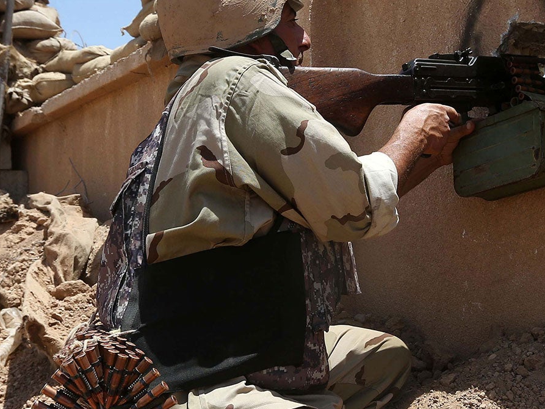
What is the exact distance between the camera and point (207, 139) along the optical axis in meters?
1.79

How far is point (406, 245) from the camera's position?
2729 mm

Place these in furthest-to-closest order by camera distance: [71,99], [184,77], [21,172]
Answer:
[21,172]
[71,99]
[184,77]

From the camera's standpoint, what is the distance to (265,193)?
1.82 m

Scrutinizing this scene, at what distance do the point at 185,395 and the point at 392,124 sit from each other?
1.49 meters

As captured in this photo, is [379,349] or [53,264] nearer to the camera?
[379,349]

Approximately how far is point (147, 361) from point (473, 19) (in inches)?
65.2

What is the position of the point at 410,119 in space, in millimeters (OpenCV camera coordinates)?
(397, -243, 2085)

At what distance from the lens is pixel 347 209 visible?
177 centimetres

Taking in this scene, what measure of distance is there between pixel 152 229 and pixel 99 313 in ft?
1.01

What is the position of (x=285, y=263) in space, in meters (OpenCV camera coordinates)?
(0.04, 0.15, 1.87)

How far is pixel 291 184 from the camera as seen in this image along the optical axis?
1.78 metres

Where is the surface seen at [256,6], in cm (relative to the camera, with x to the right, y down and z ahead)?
(-5, -57, 211)

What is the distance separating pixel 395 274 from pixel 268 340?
1.06m

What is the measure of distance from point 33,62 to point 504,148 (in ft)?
19.3

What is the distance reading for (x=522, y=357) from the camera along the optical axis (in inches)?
81.8

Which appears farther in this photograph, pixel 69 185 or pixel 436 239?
pixel 69 185

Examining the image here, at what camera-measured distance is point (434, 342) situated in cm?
257

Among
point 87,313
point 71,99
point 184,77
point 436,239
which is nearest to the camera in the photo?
point 184,77

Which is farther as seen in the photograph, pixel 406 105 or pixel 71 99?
pixel 71 99

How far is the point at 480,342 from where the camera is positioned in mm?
2403

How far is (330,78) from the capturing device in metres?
2.19

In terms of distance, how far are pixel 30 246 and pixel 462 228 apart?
3.16 m
